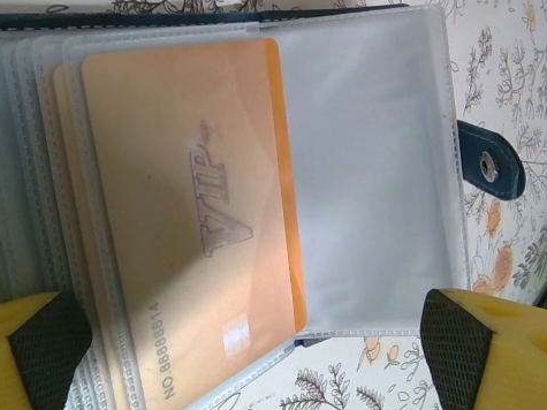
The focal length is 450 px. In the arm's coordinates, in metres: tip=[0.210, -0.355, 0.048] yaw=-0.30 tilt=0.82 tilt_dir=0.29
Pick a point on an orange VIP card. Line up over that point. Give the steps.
Orange VIP card: pixel (180, 215)
Where the gripper would land: (198, 289)
Offset right in the picture ~ -0.005 m
Offset up in the picture ~ 0.018 m
Picture right, in the arm's axes = (cos(yaw), sin(yaw)) = (cos(-0.30), sin(-0.30)) = (0.955, -0.296)
Picture up, in the arm's axes = (-sin(yaw), cos(yaw)) = (0.296, 0.955)
Move = offset right * picture right + offset up * picture up = -0.005 * (0.955, -0.296) + 0.018 * (0.296, 0.955) = (0.001, 0.019) m
Goal = tip + move = (0.210, -0.355) + (0.001, 0.019) = (0.211, -0.336) m
Distance to move = sqrt(0.001**2 + 0.019**2) = 0.019 m
Lined up to begin with (within 0.02 m)? 0.019 < 0.02, so yes
